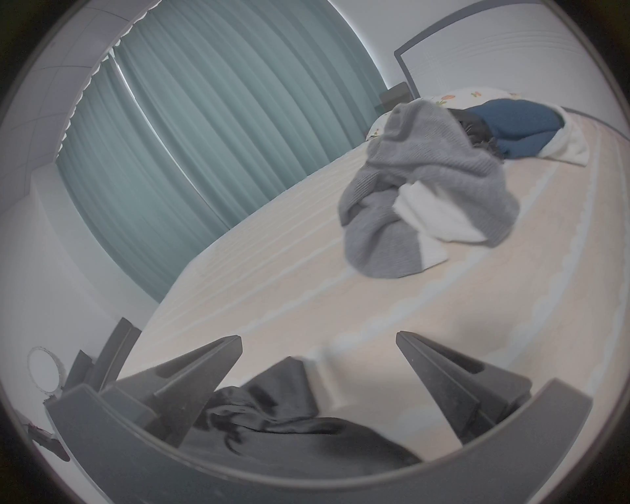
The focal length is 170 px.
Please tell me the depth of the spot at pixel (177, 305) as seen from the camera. 501 mm
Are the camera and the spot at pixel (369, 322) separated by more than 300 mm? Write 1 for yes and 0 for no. 0
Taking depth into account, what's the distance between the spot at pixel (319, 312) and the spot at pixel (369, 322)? 56 mm
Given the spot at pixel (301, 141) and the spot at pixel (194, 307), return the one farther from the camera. the spot at pixel (301, 141)
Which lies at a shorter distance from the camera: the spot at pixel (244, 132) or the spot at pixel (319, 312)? the spot at pixel (319, 312)
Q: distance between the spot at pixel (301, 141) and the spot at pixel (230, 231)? 810 mm
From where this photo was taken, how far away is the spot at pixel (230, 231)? 1022 mm
